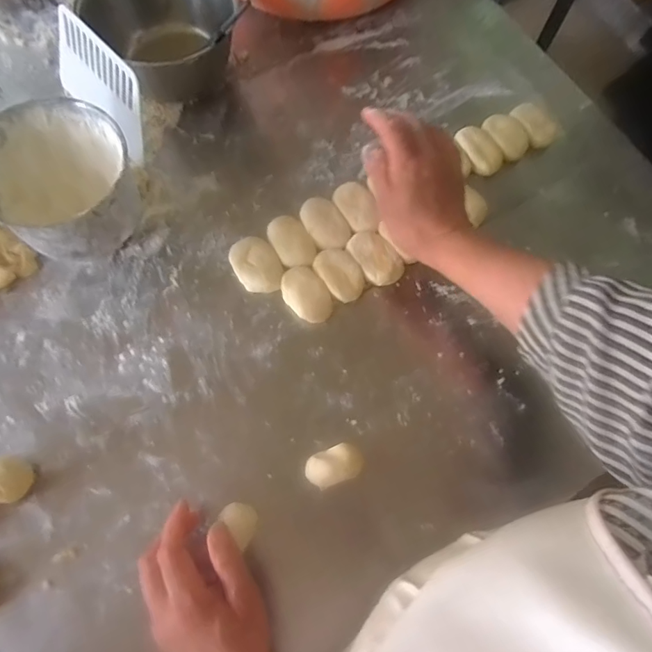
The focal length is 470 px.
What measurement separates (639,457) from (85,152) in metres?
0.592

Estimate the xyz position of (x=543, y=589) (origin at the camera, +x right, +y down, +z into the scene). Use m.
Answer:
(0.102, 0.124, 0.219)

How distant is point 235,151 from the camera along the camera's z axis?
581 millimetres

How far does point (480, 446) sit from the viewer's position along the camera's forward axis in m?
0.467

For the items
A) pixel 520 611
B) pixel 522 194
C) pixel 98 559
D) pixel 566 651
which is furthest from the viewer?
pixel 522 194

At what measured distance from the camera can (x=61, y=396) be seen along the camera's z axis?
1.541 feet

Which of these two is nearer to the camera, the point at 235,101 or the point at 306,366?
the point at 306,366

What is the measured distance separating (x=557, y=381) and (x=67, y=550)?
45.8 centimetres

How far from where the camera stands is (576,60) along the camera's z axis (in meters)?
1.841

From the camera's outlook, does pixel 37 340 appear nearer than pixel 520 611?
No

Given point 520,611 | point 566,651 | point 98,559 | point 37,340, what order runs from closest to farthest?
point 566,651
point 520,611
point 98,559
point 37,340

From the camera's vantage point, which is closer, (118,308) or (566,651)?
(566,651)

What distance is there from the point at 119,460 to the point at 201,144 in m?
0.383

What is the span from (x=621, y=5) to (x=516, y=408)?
182.2 centimetres

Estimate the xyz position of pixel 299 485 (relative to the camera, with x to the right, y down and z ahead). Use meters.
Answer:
(-0.026, 0.156, 0.452)

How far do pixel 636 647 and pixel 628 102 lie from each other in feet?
5.870

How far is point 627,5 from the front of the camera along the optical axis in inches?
63.15

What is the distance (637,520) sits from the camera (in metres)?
0.233

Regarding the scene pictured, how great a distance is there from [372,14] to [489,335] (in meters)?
0.477

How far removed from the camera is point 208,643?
0.347 metres

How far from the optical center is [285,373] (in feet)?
1.610

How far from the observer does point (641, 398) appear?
329 millimetres

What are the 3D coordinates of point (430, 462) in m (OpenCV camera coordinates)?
(0.104, 0.136, 0.464)
